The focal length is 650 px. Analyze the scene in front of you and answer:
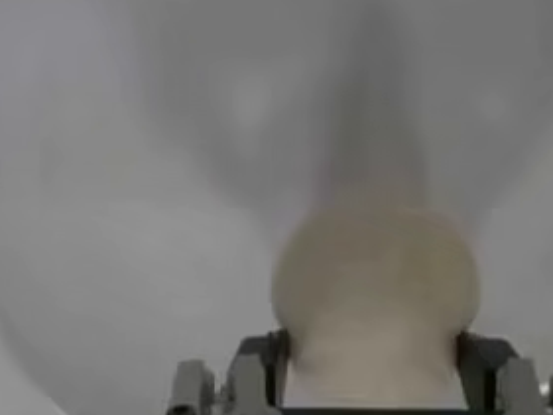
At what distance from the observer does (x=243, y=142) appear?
0.874 ft

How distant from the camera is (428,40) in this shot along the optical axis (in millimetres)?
264

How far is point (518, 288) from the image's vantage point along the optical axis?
0.927 feet

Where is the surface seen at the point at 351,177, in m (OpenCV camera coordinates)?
(0.032, -0.012, 0.272)

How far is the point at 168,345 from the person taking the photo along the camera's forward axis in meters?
0.277

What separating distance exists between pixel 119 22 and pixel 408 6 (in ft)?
0.379

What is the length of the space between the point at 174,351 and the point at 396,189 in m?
0.116

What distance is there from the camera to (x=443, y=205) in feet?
0.904

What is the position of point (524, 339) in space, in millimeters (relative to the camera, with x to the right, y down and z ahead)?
(114, 61, 286)

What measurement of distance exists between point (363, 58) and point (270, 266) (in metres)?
0.095

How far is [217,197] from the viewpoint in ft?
0.884

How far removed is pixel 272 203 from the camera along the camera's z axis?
271mm

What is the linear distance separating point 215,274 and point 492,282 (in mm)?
123

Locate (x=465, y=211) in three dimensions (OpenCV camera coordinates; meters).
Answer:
(0.083, 0.002, 0.276)

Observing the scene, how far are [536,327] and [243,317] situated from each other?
0.438ft

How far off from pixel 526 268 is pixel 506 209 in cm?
2.9

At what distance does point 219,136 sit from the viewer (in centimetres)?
26.5

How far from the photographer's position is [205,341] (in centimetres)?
27.8
